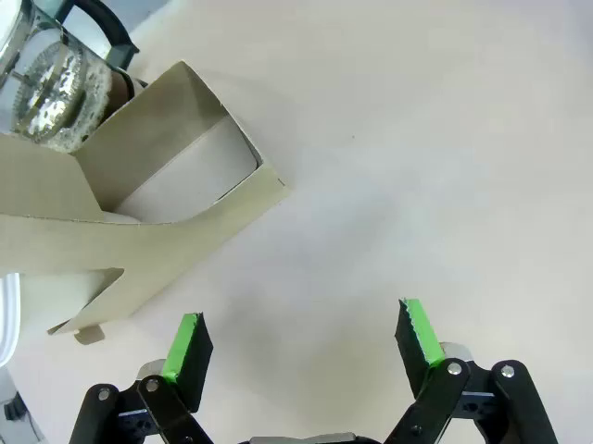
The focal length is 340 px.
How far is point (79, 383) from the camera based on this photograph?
26.5 cm

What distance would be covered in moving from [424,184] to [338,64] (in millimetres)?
119

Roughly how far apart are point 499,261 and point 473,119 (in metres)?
0.11

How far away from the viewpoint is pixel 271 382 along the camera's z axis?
23.8 centimetres

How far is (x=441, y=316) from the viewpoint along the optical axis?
22.4 centimetres

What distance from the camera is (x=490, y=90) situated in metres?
0.23

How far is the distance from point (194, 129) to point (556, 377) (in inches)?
14.49

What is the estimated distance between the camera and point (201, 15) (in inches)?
10.88

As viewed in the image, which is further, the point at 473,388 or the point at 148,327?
the point at 148,327

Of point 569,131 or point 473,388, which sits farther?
point 569,131

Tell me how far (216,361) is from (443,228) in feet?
0.66

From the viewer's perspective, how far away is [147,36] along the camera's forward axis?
11.18 inches

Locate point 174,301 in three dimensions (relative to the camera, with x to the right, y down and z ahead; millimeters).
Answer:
(-98, 60, 255)

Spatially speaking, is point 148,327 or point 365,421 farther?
point 148,327

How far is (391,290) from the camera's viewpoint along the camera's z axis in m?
0.23

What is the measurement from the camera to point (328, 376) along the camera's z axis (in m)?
0.23

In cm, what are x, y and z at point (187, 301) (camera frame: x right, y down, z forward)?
(-8.6, 5.9, 25.4)
